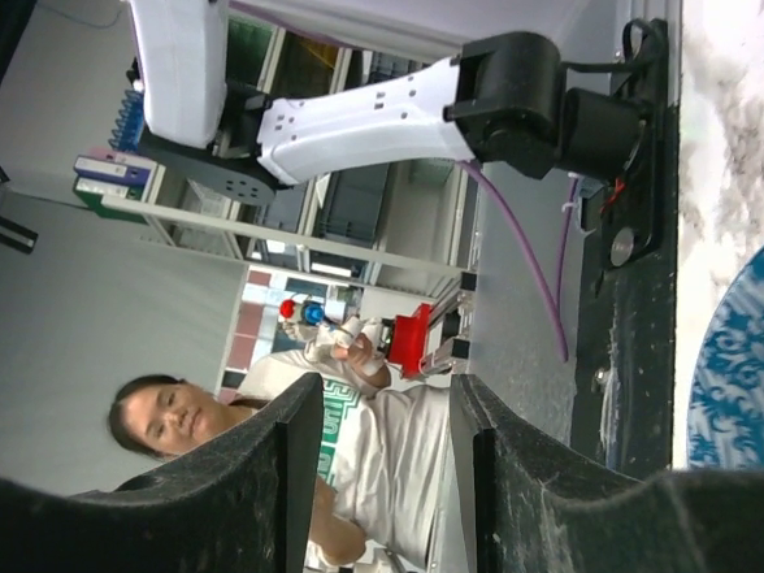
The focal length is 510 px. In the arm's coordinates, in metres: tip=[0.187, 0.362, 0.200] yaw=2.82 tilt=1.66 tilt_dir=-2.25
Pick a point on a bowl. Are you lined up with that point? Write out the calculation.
Bowl: pixel (755, 409)
Going straight down, the gripper lands at: (720, 442)
Gap right in the picture ≈ 0.012 m
Gap up in the picture ≈ 0.005 m
Picture right, in the arm's axes = (cos(yaw), sin(yaw)) = (cos(2.82), sin(2.82)) = (-0.949, 0.316)
Picture up, in the arm's axes = (-sin(yaw), cos(yaw)) = (-0.316, -0.949)
Move = gap right × picture right + gap up × picture up = 0.012 × (-0.949, 0.316) + 0.005 × (-0.316, -0.949) = (-0.013, -0.001) m
Target = tip + move = (0.187, 0.362) + (-0.013, -0.001) = (0.174, 0.361) m
Length of the move = √((-0.013)² + (-0.001)²) = 0.013 m
Lined up (within 0.02 m)? 0.013 < 0.02, so yes
